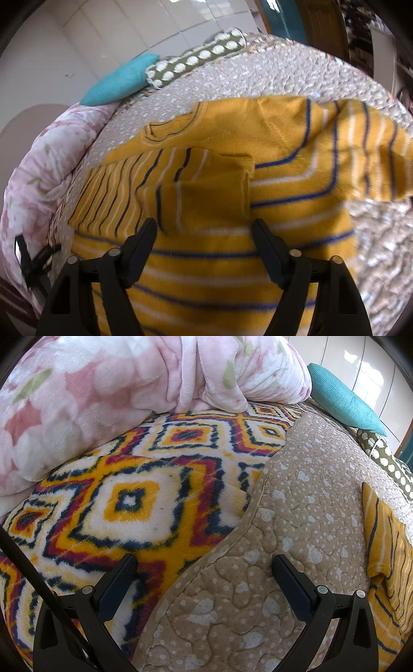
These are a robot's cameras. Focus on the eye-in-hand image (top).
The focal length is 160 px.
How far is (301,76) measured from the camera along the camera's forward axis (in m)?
0.213

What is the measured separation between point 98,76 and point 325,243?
2542 mm

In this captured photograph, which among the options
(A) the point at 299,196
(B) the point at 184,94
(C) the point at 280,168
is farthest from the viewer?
(B) the point at 184,94

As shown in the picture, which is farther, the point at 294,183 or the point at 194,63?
the point at 194,63

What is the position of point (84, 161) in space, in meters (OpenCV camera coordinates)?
(-0.489, -0.067, 0.512)

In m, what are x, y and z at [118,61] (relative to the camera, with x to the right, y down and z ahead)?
(-1.097, -1.488, 1.402)

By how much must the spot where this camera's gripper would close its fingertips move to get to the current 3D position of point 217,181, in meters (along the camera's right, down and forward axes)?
(0.011, -0.034, 0.006)

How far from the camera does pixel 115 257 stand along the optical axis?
0.064 m

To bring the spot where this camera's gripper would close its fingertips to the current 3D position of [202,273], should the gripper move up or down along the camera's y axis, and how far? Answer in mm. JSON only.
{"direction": "down", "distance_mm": 37}

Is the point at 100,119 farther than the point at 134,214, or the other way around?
the point at 100,119

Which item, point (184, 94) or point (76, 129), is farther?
point (76, 129)

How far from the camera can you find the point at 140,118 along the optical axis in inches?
16.12

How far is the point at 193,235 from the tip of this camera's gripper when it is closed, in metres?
0.016

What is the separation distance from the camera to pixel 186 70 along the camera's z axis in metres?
0.486

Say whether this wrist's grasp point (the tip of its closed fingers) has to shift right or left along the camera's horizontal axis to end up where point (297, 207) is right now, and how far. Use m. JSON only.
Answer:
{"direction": "right", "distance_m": 0.070}

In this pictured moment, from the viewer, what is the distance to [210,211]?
0.427 ft

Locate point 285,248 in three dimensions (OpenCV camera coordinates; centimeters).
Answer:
(4.4, 3.9, 7.2)

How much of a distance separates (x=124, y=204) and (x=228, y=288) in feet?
0.557

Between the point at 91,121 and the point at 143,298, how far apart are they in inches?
28.69

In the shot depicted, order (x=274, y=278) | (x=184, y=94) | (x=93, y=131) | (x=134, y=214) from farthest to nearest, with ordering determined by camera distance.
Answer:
1. (x=93, y=131)
2. (x=184, y=94)
3. (x=134, y=214)
4. (x=274, y=278)

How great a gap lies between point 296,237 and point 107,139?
0.560 meters

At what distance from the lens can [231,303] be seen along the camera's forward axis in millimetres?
85

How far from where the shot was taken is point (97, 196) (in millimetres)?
241

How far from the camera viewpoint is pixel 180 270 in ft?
0.379

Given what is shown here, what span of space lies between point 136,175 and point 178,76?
18.62 inches

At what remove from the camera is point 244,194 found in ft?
0.413

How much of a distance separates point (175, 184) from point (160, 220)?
0.037 m
